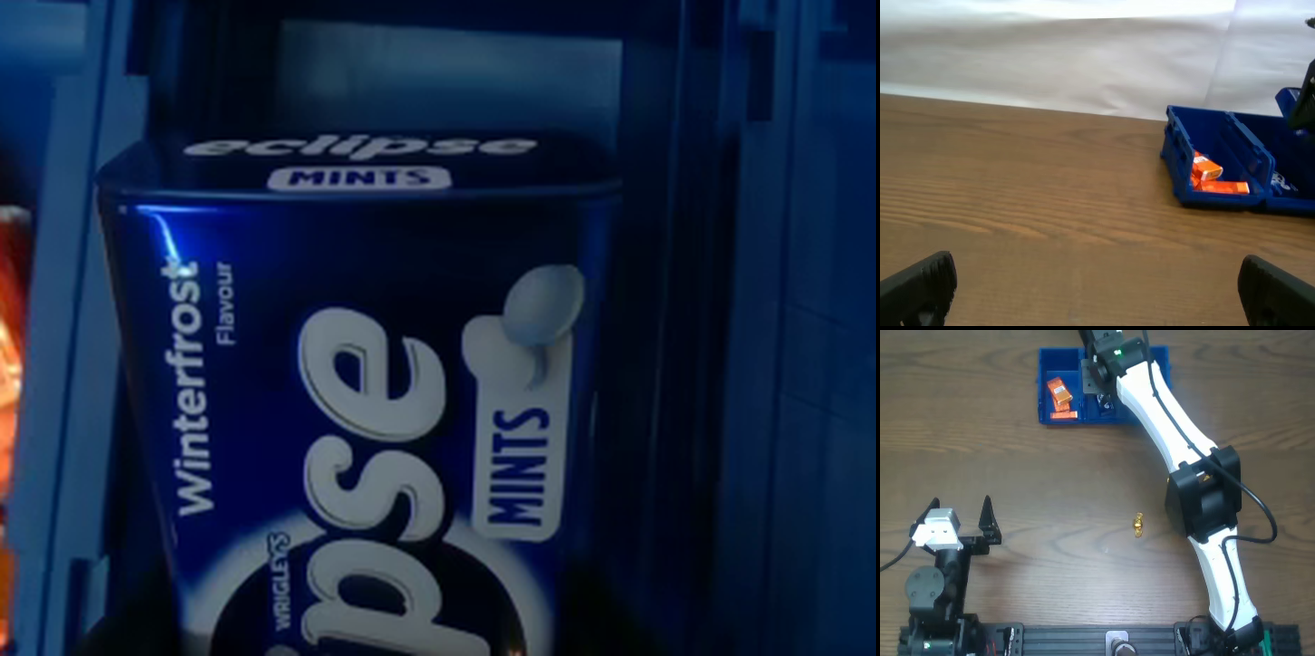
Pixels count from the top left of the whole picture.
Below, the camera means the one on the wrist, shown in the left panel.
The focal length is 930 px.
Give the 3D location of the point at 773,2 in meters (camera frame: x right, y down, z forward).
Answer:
(0.049, -0.048, 0.134)

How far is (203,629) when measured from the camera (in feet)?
0.233

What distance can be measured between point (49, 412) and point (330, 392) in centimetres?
8.2

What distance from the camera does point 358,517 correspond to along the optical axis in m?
0.068

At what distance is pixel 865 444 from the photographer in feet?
0.693

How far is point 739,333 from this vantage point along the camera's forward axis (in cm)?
13.2

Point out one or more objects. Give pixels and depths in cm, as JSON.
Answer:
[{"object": "blue mint tin", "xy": [353, 466], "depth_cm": 6.7}]

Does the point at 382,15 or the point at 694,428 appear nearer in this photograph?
the point at 694,428

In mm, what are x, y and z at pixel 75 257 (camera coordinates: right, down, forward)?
(-52, -10, 130)

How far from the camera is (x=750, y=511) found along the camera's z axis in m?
0.131

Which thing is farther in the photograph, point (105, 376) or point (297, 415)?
point (105, 376)

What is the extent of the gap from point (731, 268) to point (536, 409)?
78 mm

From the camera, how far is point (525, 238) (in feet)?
0.203

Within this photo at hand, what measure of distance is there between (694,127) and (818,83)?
0.024 metres

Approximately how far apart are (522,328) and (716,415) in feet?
0.265

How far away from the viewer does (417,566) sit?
6.9 centimetres

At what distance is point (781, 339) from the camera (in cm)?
13.2

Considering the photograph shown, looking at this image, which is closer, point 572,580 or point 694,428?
point 572,580
